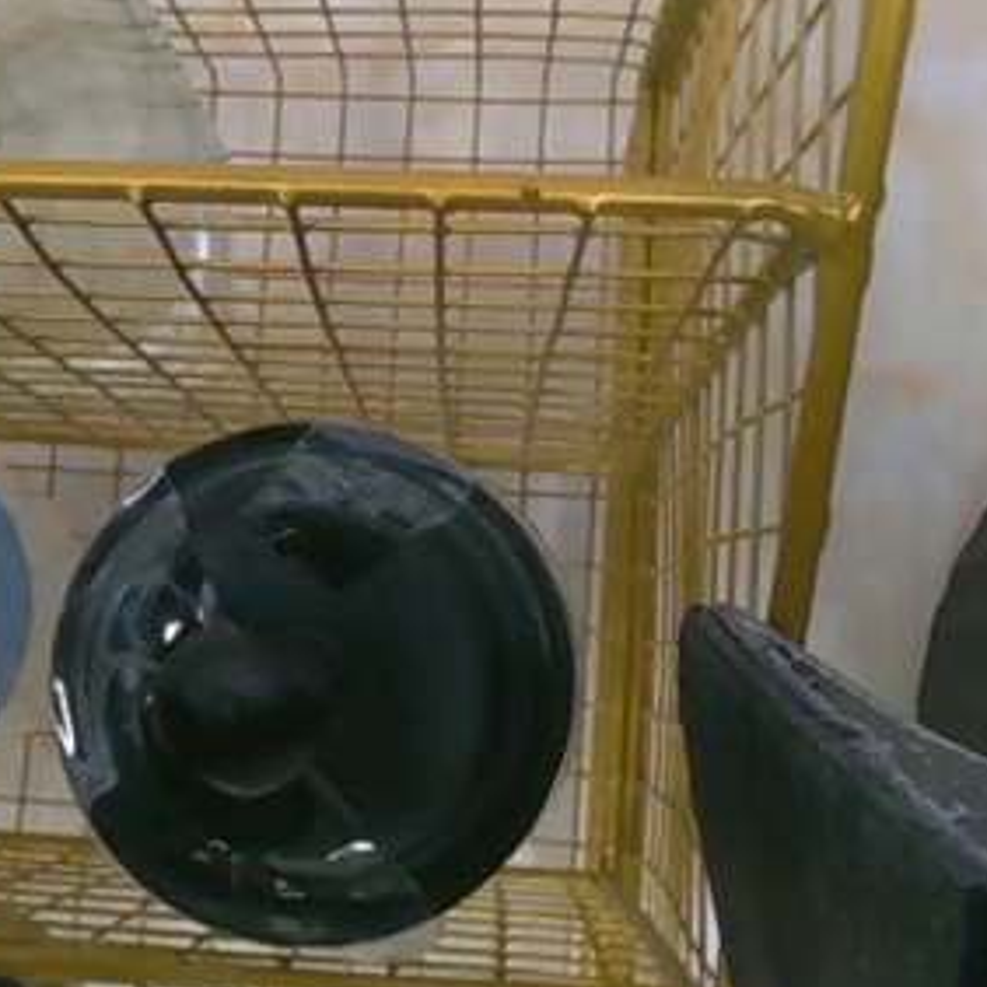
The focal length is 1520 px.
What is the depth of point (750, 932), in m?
0.125
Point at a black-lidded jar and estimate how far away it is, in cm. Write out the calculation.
Pixel: (313, 645)
Endpoints: (231, 929), (395, 438)
Apparent size = √((395 - 231)² + (929 - 438)²) = 518 px
Real size ≈ 5.9 cm
Depth = focal length · real size / apparent size = 1520 · 5.9 / 518 = 17.3 cm
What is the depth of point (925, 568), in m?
0.317
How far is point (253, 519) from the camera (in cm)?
17.7
